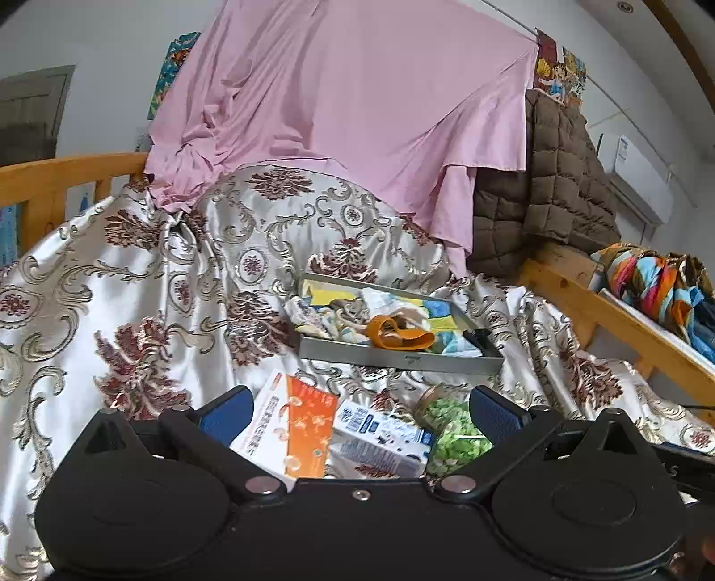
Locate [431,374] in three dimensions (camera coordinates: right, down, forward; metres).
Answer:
(0.105, 0.099, 0.497)

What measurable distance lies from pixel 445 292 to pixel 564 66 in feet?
4.543

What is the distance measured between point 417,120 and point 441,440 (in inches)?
42.45

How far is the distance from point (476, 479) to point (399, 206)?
1104 millimetres

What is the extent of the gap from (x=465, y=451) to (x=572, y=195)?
74.9 centimetres

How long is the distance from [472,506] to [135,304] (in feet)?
1.177

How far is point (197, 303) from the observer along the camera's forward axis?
0.426 meters

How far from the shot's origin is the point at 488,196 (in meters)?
0.903

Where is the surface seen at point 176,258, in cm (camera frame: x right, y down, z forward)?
(-26.6, -7.4, 42.5)

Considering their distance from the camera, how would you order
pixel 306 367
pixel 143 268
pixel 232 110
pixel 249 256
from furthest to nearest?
1. pixel 232 110
2. pixel 249 256
3. pixel 306 367
4. pixel 143 268

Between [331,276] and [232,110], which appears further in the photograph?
[232,110]

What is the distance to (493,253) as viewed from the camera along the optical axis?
88.0 cm

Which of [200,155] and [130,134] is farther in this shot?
[130,134]

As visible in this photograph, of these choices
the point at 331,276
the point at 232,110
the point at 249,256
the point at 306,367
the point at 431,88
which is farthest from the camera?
the point at 431,88

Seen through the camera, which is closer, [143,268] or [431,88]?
[143,268]

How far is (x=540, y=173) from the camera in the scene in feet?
2.536

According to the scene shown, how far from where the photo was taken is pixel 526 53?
98.0 cm

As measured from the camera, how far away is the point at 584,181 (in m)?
0.814

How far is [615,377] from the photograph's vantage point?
0.427m

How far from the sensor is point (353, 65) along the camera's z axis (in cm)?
92.2

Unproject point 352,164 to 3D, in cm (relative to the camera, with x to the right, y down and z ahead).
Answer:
(-3.1, -48.0, 103.6)

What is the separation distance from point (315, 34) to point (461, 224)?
82.7 cm

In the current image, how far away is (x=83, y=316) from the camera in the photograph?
0.745 ft
